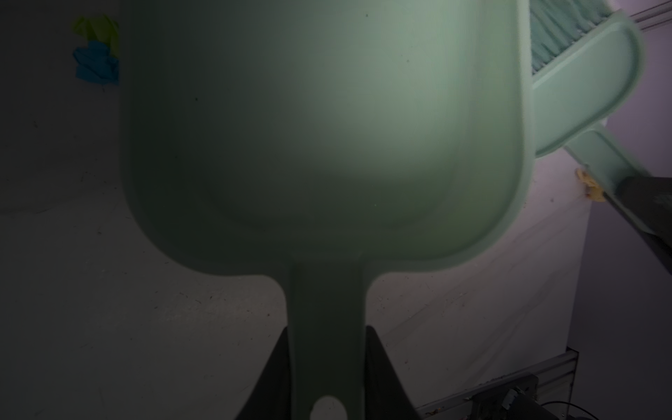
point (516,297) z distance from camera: 40.8 cm.
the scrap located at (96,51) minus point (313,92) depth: 3.7 cm.
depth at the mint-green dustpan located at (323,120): 10.1 cm.
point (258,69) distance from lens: 9.9 cm.
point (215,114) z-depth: 10.1 cm.
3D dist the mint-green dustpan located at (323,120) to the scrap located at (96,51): 14.7 cm.
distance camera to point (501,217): 7.8 cm.
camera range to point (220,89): 10.0 cm.
